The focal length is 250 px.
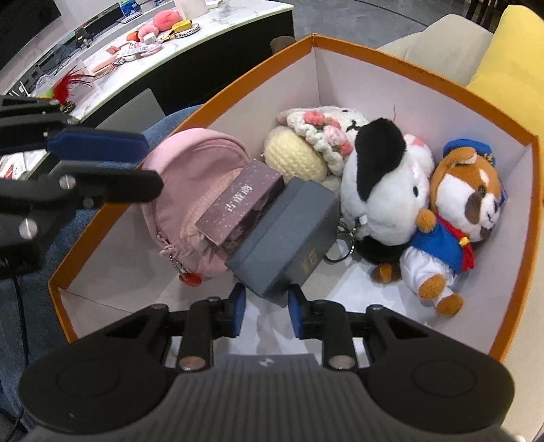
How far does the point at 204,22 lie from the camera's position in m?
0.544

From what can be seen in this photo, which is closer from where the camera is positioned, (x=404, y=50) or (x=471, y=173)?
(x=471, y=173)

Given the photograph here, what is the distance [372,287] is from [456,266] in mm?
71

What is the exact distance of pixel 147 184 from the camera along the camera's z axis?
0.376 ft

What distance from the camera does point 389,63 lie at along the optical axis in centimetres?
15.4

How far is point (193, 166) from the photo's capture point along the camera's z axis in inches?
5.56

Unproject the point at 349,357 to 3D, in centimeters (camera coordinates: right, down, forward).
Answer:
(2.2, 3.2, 6.1)

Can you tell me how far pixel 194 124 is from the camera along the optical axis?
0.157m

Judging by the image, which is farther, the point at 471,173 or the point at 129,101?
the point at 129,101

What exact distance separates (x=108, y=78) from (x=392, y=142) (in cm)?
70.5

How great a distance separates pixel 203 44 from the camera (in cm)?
50.1

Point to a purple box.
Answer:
[238,207]

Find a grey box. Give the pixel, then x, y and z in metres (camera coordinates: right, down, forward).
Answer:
[285,238], at (0.009, 0.002, 0.138)

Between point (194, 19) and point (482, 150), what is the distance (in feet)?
2.802

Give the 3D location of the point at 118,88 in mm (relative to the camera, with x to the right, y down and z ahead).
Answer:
(-344, -337, 457)

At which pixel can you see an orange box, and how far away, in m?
[391,61], 0.150 m

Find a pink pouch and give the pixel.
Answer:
(190, 190)

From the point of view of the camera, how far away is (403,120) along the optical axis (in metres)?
0.192

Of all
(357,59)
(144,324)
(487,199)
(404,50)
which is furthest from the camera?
(404,50)

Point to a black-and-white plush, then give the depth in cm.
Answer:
(384, 190), 14.2 cm

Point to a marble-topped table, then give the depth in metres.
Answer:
(203,20), 0.559 metres

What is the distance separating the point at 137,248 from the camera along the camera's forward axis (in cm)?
17.0

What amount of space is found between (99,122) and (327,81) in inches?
21.52
